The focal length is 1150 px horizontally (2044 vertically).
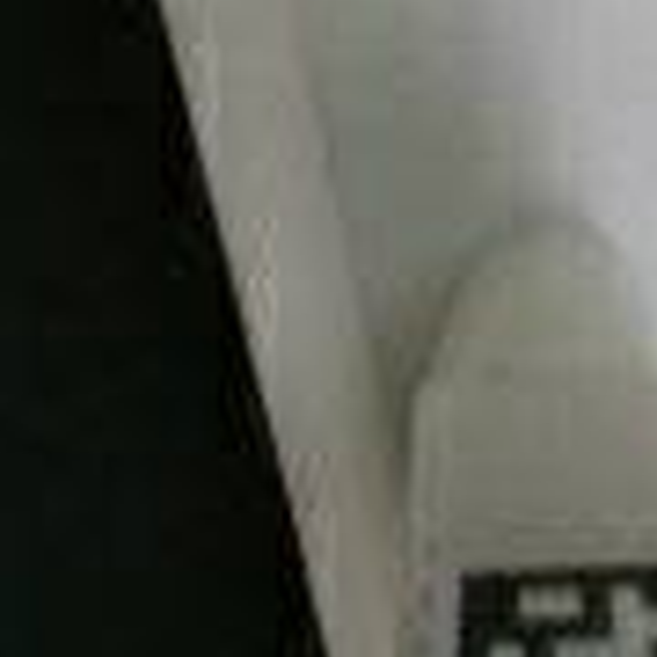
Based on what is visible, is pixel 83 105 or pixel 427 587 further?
pixel 83 105

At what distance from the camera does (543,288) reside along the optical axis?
13.6cm

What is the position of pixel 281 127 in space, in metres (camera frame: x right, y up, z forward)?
(-0.005, 0.012, 0.129)

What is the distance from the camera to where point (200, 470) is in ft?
0.508

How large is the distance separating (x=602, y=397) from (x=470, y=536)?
17 mm

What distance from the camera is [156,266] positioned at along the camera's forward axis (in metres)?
0.150

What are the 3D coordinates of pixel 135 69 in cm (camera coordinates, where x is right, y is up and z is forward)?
(-2.3, 1.8, 14.6)

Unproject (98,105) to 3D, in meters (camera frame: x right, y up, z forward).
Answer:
(-0.028, 0.015, 0.147)

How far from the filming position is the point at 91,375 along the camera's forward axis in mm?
154

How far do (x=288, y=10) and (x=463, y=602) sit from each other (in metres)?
0.067

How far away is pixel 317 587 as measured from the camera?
0.413 ft

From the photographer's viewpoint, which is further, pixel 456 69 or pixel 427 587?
pixel 456 69

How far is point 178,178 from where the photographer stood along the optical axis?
0.148 meters

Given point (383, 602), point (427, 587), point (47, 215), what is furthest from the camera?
point (47, 215)

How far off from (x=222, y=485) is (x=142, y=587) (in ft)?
0.045

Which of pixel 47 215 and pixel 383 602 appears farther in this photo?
pixel 47 215

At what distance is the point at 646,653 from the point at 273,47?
6.9 centimetres

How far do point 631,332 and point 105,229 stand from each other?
0.215 ft

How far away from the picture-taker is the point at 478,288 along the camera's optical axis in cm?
14.1

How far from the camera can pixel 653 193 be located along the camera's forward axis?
0.140 m

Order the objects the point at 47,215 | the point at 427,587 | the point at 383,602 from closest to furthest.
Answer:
1. the point at 427,587
2. the point at 383,602
3. the point at 47,215

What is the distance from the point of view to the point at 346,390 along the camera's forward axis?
0.135 meters

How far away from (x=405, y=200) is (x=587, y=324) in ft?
0.083
